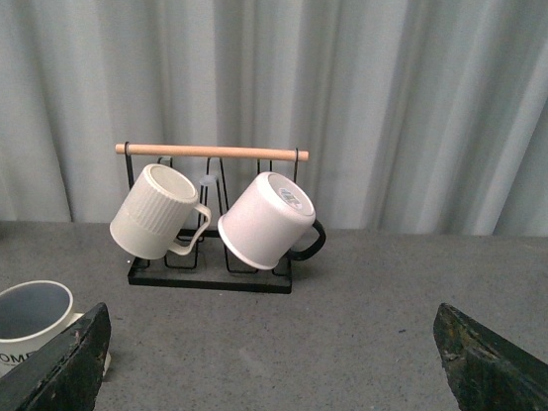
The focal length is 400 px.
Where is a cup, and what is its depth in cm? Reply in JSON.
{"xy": [159, 202], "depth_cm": 45.8}
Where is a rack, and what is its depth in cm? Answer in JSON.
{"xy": [210, 268], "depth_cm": 57.7}
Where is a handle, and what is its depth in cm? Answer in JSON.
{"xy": [177, 249], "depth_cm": 52.1}
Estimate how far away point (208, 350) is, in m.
0.451
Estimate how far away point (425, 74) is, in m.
0.599
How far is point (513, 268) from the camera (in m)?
0.594
